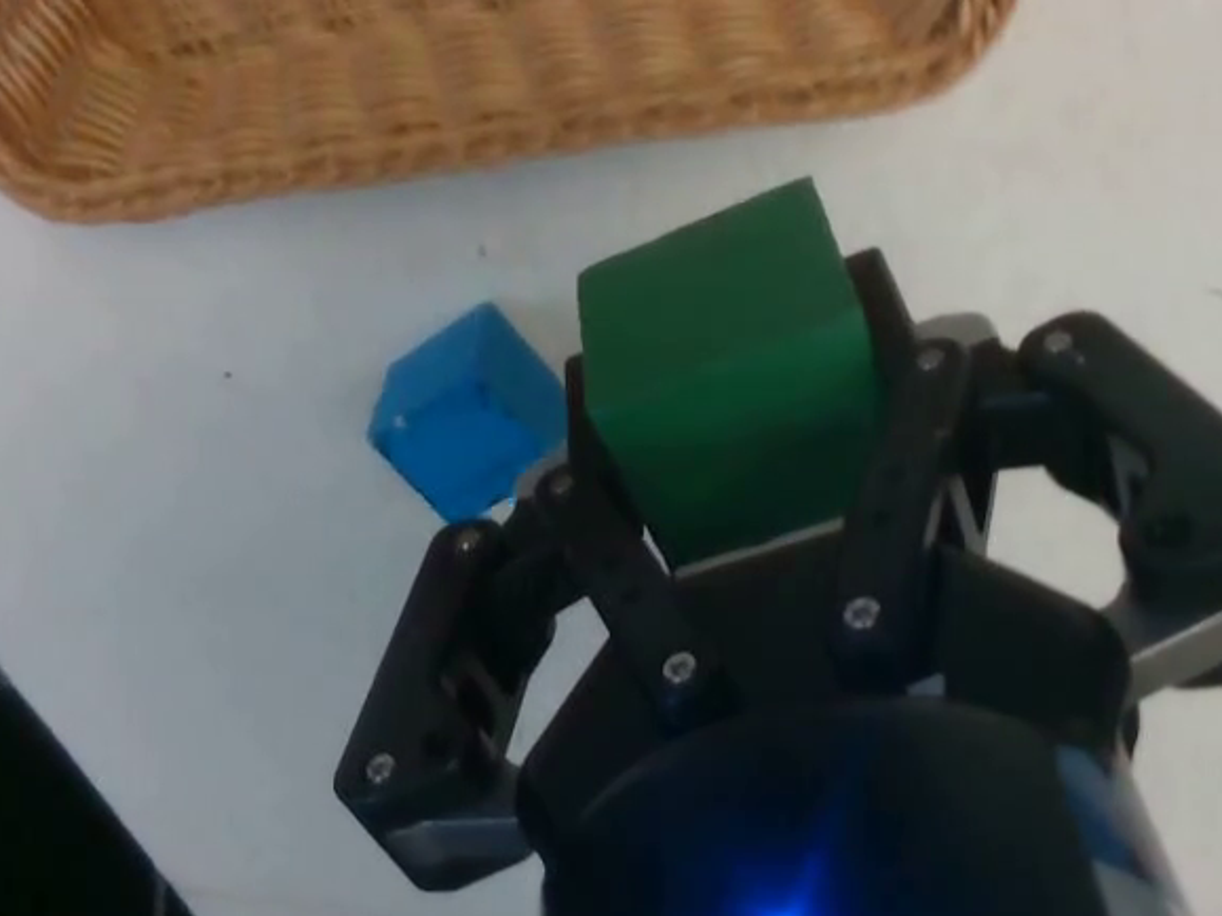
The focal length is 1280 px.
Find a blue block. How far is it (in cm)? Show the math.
Pixel: (465, 414)
Edge pixels: (400, 474), (537, 355)
Size in the image = √((537 - 400)² + (474 - 355)²) = 181 px
Actual size ≈ 6.8 cm
Distance from the camera = focal length × actual size / size in the image = 1280 × 6.8 / 181 = 48.1 cm
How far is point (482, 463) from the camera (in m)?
0.45
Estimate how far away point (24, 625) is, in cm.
58.6
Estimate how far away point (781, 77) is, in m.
0.35
